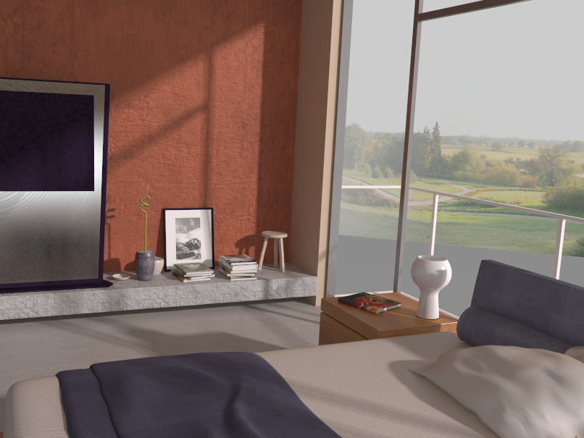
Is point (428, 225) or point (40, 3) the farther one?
point (428, 225)

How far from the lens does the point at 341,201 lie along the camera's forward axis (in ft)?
74.8

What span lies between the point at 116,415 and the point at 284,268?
367cm

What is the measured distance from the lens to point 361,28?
21.8 m

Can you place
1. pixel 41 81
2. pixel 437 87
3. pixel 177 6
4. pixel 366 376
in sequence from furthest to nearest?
1. pixel 437 87
2. pixel 177 6
3. pixel 41 81
4. pixel 366 376

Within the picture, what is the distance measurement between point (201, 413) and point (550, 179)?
20822mm

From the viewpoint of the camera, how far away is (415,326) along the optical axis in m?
3.52

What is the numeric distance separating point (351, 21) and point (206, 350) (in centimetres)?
297

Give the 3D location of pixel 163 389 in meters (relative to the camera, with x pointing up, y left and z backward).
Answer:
(-0.65, 0.49, -2.44)

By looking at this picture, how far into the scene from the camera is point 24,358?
4177 millimetres

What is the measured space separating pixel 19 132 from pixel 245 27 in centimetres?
218

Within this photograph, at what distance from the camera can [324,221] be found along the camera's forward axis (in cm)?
568

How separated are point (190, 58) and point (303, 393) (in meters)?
3.72

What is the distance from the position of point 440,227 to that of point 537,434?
20.3 metres

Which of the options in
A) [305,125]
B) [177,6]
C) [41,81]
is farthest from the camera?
[305,125]

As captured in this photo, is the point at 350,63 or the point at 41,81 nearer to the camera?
the point at 41,81

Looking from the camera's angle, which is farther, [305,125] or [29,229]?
[305,125]

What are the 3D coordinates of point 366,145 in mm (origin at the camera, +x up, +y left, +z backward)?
(2557, -2584, -22331)

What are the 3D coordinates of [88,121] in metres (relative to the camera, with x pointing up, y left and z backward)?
(0.75, 1.55, -4.83)

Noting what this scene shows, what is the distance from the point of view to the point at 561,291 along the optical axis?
297cm

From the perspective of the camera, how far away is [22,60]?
4926 millimetres

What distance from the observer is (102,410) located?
228 centimetres

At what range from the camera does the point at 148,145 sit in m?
5.47
